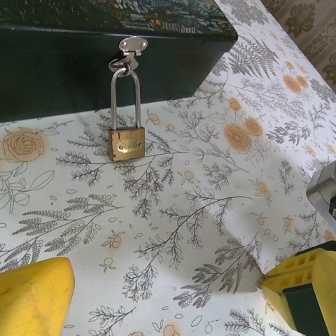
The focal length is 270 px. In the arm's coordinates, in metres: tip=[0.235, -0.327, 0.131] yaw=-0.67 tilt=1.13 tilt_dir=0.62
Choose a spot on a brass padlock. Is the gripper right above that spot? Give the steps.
Brass padlock: pixel (127, 145)
Where the gripper would land: (106, 309)
Gap right in the image ~ -0.007 m (measured parallel to the ground, though from here the point appears right of the landing spot)
Gap up in the image ~ 0.118 m
Image right, in the arm's axes = (cos(yaw), sin(yaw)) = (cos(-0.67), sin(-0.67)) = (0.784, -0.621)
Image up, in the arm's axes = (-sin(yaw), cos(yaw)) = (0.621, 0.784)
Move = gap right * image right + gap up * image up = -0.007 * (0.784, -0.621) + 0.118 * (0.621, 0.784) = (0.068, 0.097) m
Target = tip + move = (0.235, -0.327) + (0.068, 0.097) = (0.303, -0.230) m
Length of the move = sqrt(0.068**2 + 0.097**2) = 0.118 m
Lined up (within 0.02 m)? 0.118 >= 0.02, so no
